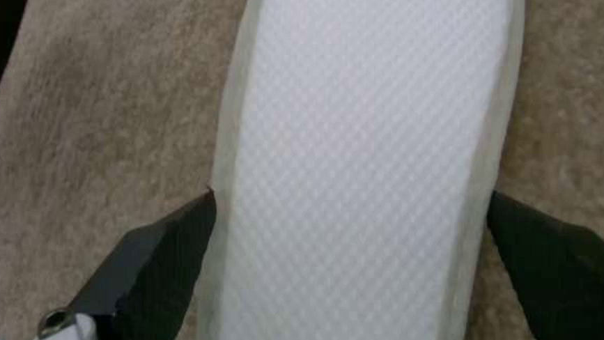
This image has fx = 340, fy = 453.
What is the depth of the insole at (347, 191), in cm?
14.5
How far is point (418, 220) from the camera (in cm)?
12.7
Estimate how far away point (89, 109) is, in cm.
25.7
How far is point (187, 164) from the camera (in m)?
0.20
